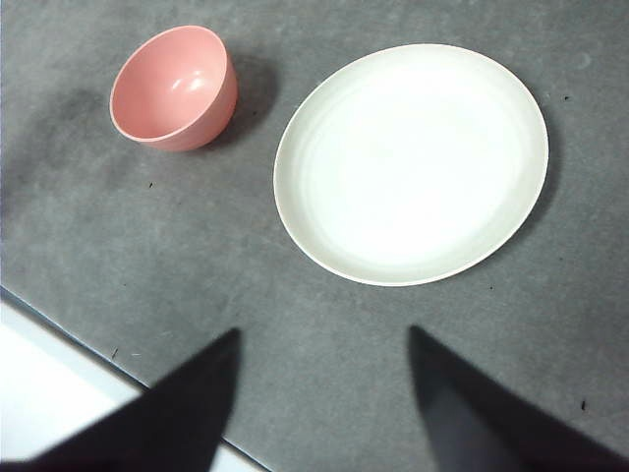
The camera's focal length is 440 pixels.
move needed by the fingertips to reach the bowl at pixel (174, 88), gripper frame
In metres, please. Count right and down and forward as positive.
[-0.149, -0.047, 0.366]
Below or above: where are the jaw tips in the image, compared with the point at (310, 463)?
above
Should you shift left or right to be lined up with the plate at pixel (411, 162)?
right
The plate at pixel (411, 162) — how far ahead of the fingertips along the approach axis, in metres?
0.241
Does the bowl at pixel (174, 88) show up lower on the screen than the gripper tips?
no
